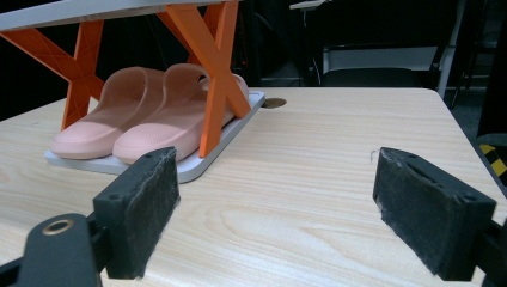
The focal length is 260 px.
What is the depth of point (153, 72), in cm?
39.0
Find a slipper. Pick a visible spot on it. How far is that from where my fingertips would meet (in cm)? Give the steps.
Where the fingertips would meet: pixel (273, 163), depth ≈ 11.2 cm
Slipper: pixel (133, 92), depth ≈ 42.0 cm
Forward = object depth - fingertip depth = 42.0 - 11.2 = 30.8 cm
Right of the fingertips ≈ -20.3 cm
Down from the fingertips ≈ -9.2 cm
Total distance = √(forward² + right² + down²) = √(30.8² + (-20.3)² + (-9.2)²) = 38.0 cm
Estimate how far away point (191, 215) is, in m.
0.23
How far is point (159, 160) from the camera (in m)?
0.08
